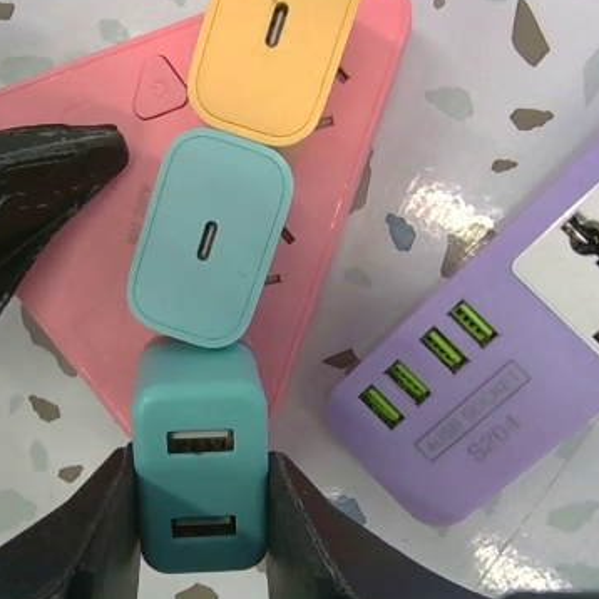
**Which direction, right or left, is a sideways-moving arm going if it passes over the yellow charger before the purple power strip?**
right

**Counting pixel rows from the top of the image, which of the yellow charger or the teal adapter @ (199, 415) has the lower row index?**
the yellow charger

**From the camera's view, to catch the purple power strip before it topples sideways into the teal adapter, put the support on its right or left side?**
left

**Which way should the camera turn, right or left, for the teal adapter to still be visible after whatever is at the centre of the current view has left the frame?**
left

